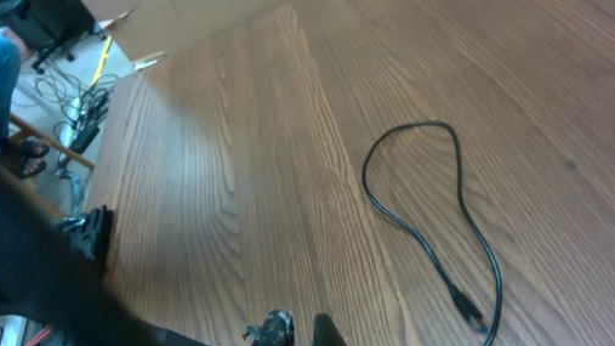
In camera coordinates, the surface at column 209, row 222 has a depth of 521 millimeters.
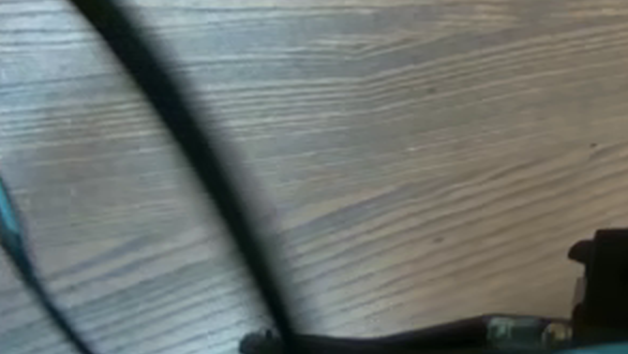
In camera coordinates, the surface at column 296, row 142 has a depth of 417 millimeters.
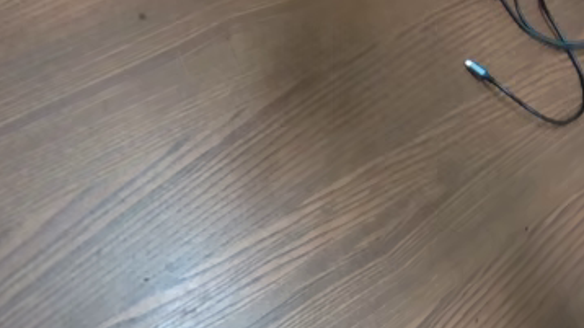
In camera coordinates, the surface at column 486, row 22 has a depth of 719 millimeters.
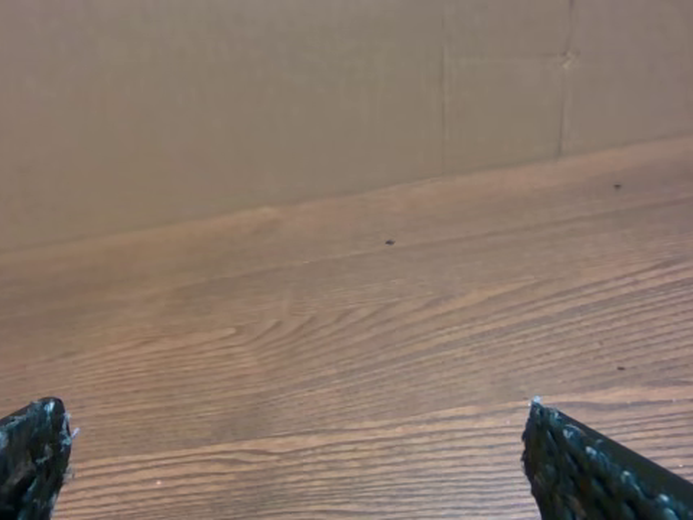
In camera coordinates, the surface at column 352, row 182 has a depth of 617 millimeters.
